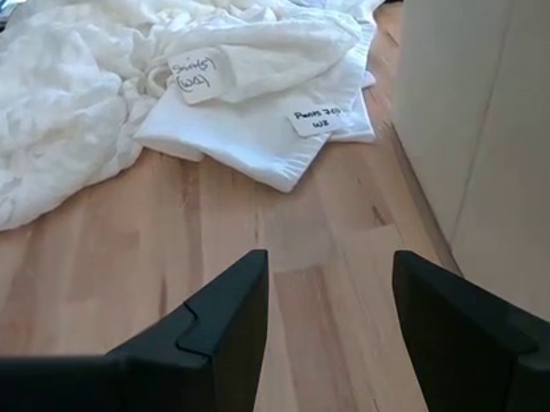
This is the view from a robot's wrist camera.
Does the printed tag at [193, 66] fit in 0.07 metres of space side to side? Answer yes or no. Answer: yes
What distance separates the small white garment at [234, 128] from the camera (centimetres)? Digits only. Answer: 33.5
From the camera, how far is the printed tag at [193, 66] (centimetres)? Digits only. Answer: 35.2
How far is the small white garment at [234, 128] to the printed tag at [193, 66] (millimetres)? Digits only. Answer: 67
